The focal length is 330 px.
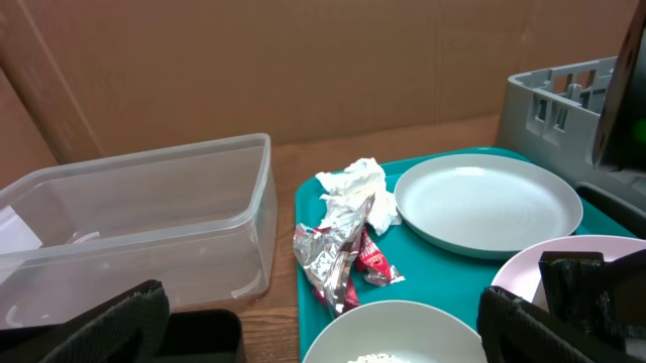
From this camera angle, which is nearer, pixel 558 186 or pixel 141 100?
pixel 558 186

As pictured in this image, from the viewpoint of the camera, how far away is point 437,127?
0.590 metres

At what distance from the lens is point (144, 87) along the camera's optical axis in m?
0.587

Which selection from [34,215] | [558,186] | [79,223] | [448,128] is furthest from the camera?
[448,128]

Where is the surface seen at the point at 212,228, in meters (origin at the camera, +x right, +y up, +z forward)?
(-0.086, -0.035, 0.254)

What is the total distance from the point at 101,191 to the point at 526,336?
1.586 feet

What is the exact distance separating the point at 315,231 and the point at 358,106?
0.342 meters

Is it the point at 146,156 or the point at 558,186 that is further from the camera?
the point at 146,156

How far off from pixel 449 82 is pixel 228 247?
484 mm

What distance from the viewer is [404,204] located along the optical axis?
1.233 feet

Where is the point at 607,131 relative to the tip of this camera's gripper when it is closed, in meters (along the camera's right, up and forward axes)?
(0.090, 0.050, 0.006)

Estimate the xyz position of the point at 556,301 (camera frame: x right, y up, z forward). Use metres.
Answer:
(0.097, -0.050, 0.136)

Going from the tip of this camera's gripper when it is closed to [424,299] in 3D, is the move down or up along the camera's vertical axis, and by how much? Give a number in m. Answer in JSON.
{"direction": "down", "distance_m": 0.066}

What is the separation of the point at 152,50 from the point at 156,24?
44 mm

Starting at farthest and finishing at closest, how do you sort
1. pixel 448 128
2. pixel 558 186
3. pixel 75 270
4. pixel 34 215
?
pixel 448 128, pixel 34 215, pixel 558 186, pixel 75 270

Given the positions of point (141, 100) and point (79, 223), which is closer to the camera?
point (79, 223)

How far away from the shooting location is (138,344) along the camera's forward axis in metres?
0.082

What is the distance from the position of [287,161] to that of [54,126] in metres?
0.480

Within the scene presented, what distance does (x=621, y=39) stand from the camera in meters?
0.540

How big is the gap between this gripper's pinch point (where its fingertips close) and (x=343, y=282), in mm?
179

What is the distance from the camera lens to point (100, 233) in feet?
1.462

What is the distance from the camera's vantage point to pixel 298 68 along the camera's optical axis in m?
0.563

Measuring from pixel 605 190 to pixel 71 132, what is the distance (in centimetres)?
84.5

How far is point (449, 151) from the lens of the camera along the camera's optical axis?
18.08 inches

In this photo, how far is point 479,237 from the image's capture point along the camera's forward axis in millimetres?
330

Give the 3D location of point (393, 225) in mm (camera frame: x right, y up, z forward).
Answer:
(76, -47, 363)

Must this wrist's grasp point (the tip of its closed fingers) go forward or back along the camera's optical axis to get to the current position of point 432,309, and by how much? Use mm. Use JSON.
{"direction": "forward", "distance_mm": 119}
